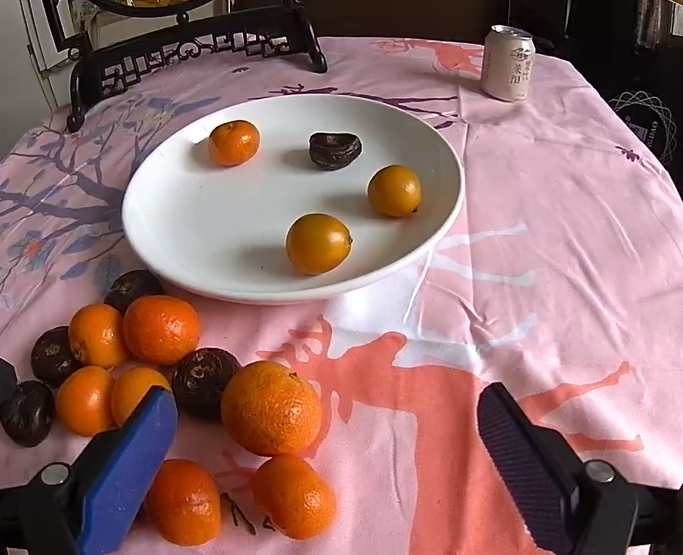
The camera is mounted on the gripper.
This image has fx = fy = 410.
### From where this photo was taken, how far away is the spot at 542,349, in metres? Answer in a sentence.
The depth of the spot at 542,349 is 0.213 m.

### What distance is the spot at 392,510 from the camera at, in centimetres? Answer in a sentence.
Measured from the camera, the spot at 392,510 is 16.3 cm away.

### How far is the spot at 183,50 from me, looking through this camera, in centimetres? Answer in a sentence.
The camera sees the spot at 183,50 at a depth of 50.9 cm.

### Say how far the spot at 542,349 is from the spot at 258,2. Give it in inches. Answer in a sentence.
The 3D distance between the spot at 542,349 and the spot at 258,2 comes to 51.4 in.

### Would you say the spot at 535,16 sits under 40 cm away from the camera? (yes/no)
No

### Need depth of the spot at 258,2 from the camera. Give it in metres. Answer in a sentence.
Relative to the camera, the spot at 258,2 sits at a depth of 1.060 m.

